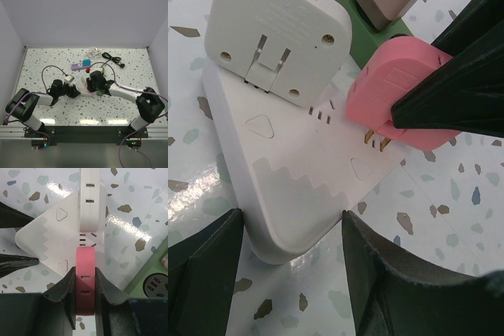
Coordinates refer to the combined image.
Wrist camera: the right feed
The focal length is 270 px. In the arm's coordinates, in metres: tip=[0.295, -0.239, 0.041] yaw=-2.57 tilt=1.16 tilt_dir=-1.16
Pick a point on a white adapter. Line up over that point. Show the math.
White adapter: pixel (278, 39)
Spot straight below the gripper: (291, 215)
Error right in the image ≈ -0.021 m
Error up in the image ≈ 0.076 m
Image right, in the arm's axes = (cos(yaw), sin(yaw)) = (cos(-2.57), sin(-2.57)) = (-0.841, -0.541)
Image up, in the arm's axes = (-sin(yaw), cos(yaw)) = (0.541, -0.841)
Move = error right × image right + error up × image up = -0.021 × (-0.841, -0.541) + 0.076 × (0.541, -0.841) = (0.059, -0.053) m
Goal = tip + move = (0.295, -0.239) + (0.059, -0.053) = (0.354, -0.292) m
Length of the move = √(0.059² + (-0.053)²) = 0.079 m
Lined up before the move (within 0.02 m)? 0.079 ≥ 0.02, so no
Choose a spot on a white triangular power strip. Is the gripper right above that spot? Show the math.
White triangular power strip: pixel (288, 168)
Spot straight below the gripper: (291, 215)
Error right in the image ≈ -0.006 m
Error up in the image ≈ 0.023 m
Image right, in the arm's axes = (cos(yaw), sin(yaw)) = (cos(-2.57), sin(-2.57)) = (-0.841, -0.541)
Image up, in the arm's axes = (-sin(yaw), cos(yaw)) = (0.541, -0.841)
Move = error right × image right + error up × image up = -0.006 × (-0.841, -0.541) + 0.023 × (0.541, -0.841) = (0.017, -0.016) m
Goal = tip + move = (0.295, -0.239) + (0.017, -0.016) = (0.312, -0.255) m
Length of the move = √(0.017² + (-0.016)²) = 0.023 m
Lined up (within 0.02 m)? 0.023 ≥ 0.02, so no
